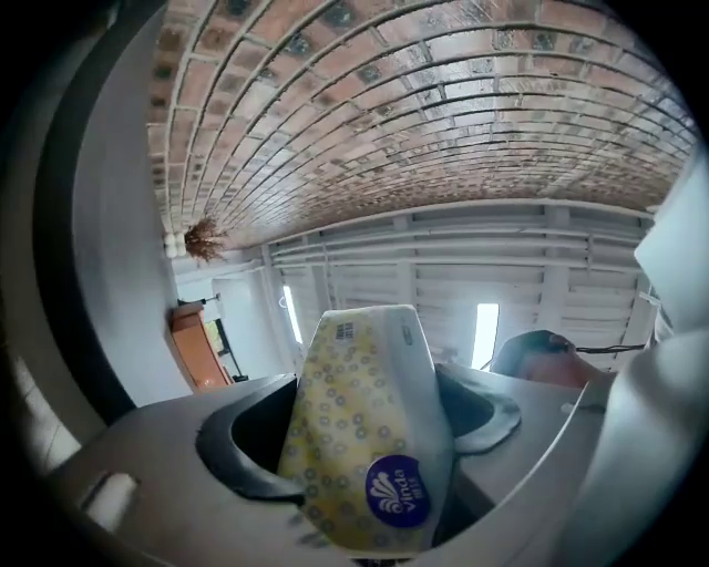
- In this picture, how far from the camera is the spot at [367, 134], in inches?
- 14.4 in
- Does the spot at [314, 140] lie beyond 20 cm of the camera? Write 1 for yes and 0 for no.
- 1
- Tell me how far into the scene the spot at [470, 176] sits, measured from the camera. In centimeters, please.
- 63.8 cm
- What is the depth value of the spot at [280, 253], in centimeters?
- 290.6 cm
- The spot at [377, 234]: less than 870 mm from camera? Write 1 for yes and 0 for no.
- 0
